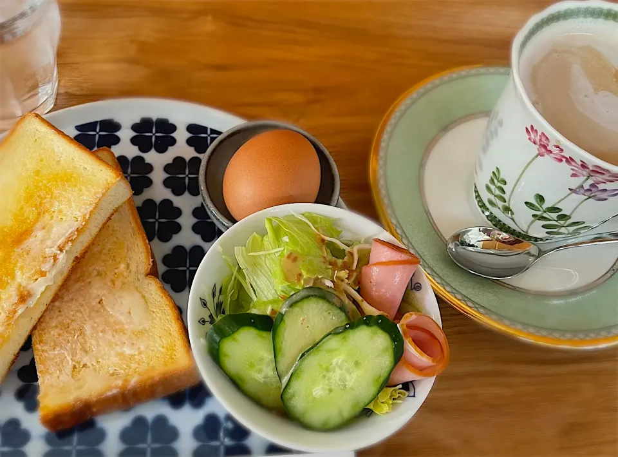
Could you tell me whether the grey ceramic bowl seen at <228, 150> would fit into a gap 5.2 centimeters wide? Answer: no
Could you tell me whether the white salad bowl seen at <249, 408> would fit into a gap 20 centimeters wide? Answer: yes
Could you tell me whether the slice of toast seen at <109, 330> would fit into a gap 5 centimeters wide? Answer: no
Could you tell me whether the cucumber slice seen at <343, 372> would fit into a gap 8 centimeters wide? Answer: yes
